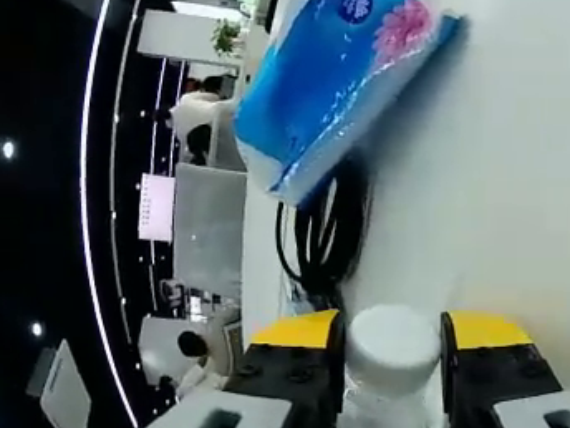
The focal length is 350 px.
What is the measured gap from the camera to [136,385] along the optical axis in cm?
548.7

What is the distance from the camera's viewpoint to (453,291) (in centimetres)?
13.1

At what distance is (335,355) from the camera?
0.093 m

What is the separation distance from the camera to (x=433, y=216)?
0.483ft

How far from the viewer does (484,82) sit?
112 millimetres

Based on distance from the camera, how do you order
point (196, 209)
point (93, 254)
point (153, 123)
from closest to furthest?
1. point (196, 209)
2. point (93, 254)
3. point (153, 123)

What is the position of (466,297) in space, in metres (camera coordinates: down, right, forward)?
(0.035, 0.069, 0.123)

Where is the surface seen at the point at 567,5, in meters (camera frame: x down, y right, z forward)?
(-0.065, 0.086, 0.069)

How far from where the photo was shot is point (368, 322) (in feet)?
0.348

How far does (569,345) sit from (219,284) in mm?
1299

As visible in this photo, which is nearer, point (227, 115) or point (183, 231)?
point (183, 231)

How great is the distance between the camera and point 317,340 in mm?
95

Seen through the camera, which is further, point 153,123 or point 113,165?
point 153,123

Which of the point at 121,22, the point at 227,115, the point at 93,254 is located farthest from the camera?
the point at 93,254

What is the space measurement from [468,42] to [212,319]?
10.225 ft

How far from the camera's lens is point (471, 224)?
122 mm

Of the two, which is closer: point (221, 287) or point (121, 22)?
point (221, 287)

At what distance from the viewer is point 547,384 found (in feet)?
0.187

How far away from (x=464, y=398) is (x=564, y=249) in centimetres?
5.4

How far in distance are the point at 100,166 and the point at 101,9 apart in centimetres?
218.2

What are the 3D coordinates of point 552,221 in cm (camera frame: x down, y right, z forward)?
(0.5, 7.8, 8.3)

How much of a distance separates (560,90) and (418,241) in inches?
3.85

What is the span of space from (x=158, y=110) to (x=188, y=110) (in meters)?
3.346
